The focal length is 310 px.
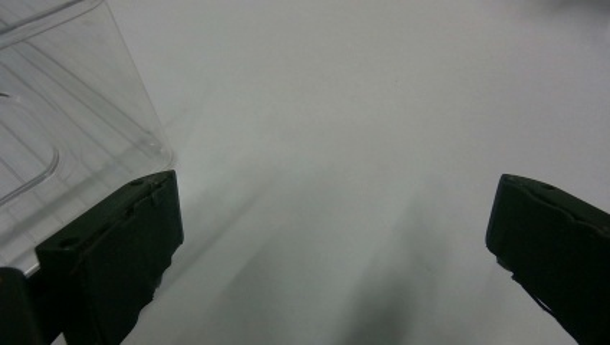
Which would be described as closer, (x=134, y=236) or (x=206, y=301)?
(x=134, y=236)

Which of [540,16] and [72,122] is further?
[540,16]

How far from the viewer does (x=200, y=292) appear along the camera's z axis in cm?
11.6

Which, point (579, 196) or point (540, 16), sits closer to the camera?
point (579, 196)

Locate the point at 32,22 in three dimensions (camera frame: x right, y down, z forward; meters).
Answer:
(-0.172, -0.095, 0.195)

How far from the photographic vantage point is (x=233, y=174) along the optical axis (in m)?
0.146

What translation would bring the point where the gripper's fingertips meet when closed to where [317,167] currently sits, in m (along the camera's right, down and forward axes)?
(-0.004, -0.010, 0.038)

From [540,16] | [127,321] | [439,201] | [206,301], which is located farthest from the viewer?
[540,16]

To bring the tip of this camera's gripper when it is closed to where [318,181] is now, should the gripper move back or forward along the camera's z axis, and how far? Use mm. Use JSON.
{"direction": "forward", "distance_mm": 34}

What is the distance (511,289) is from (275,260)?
97mm

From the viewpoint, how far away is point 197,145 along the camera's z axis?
0.153m

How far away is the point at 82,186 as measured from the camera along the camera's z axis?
0.445ft

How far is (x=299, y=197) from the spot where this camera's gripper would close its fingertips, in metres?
0.031

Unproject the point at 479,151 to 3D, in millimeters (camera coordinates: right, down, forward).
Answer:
(93, -11, 166)

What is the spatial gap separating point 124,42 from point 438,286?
0.219m

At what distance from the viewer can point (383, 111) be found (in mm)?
177

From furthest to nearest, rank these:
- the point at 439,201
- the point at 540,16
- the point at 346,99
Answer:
the point at 540,16 > the point at 346,99 > the point at 439,201

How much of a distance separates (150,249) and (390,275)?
0.298 ft

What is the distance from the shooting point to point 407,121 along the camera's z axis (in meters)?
0.174

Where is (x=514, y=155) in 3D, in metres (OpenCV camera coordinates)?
(0.112, -0.009, 0.166)

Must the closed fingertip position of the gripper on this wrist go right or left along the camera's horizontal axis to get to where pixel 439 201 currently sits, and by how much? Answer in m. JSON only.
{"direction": "right", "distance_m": 0.054}

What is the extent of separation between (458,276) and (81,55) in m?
0.231

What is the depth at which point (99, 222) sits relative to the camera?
0.207ft

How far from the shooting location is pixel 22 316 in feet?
0.155

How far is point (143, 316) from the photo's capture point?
0.110 meters

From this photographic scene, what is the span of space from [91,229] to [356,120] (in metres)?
0.137

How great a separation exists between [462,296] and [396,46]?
0.162 meters
